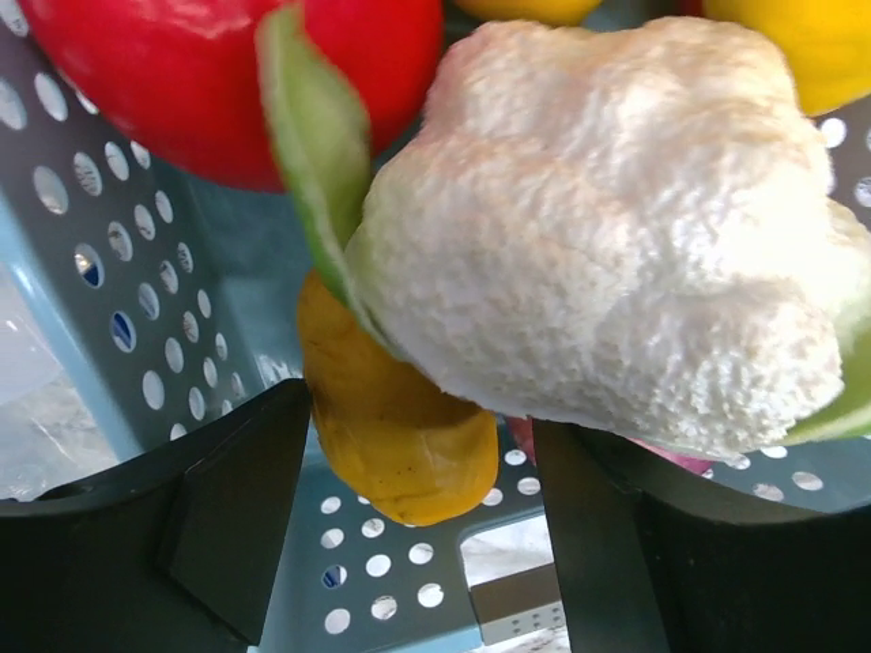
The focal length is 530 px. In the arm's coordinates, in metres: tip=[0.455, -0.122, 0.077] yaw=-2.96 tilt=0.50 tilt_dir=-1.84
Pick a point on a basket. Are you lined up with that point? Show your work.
Basket: pixel (82, 272)
Spot straight below the gripper: (416, 400)
Offset right in the picture ~ -0.066 m
Offset up in the picture ~ 0.049 m
Picture right, in the arm's axes = (cos(yaw), sin(yaw)) = (cos(-2.96), sin(-2.96)) = (-0.984, -0.181)
Picture up, in the arm's axes = (-sin(yaw), cos(yaw)) = (0.181, -0.984)
Move = offset right * picture right + offset up * picture up = -0.066 * (-0.984, -0.181) + 0.049 * (0.181, -0.984) = (0.074, -0.036) m
Goal = tip + move = (0.455, -0.122) + (0.074, -0.036) = (0.529, -0.158) m
Length of the move = sqrt(0.074**2 + (-0.036)**2) = 0.082 m
Lined up (within 0.02 m)? 0.082 >= 0.02, so no
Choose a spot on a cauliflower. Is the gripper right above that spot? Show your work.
Cauliflower: pixel (599, 231)
Spot straight below the gripper: (416, 400)
Offset right in the picture ~ 0.016 m
Offset up in the picture ~ 0.060 m
Picture right, in the arm's axes = (cos(yaw), sin(yaw)) = (cos(-2.96), sin(-2.96)) = (-0.984, -0.181)
Picture up, in the arm's axes = (-sin(yaw), cos(yaw)) = (0.181, -0.984)
Move = offset right * picture right + offset up * picture up = 0.016 * (-0.984, -0.181) + 0.060 * (0.181, -0.984) = (-0.005, -0.062) m
Goal = tip + move = (0.455, -0.122) + (-0.005, -0.062) = (0.450, -0.184) m
Length of the move = sqrt((-0.005)**2 + (-0.062)**2) = 0.062 m
Lined up (within 0.02 m)? 0.062 >= 0.02, so no
